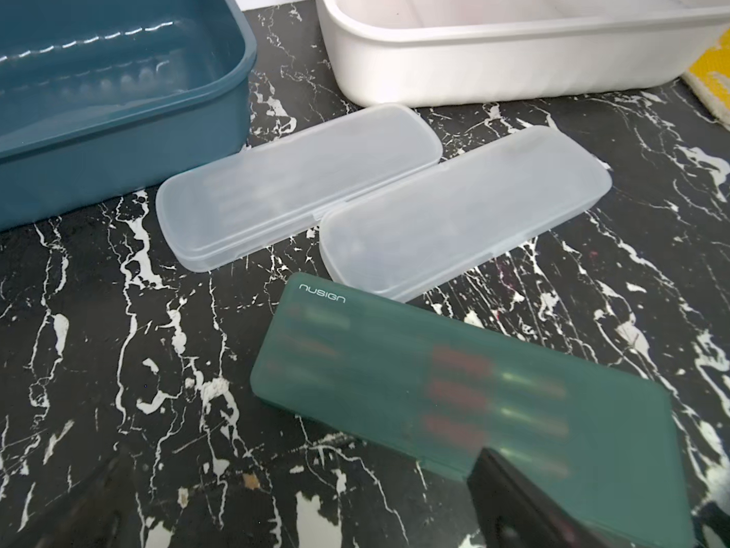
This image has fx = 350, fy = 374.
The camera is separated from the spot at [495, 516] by 10 centimeters.
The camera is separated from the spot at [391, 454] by 18 centimeters.
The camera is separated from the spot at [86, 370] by 18 centimeters.
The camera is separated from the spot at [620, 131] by 34 centimeters.
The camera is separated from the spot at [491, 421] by 18 centimeters.
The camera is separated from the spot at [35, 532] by 5 centimeters.
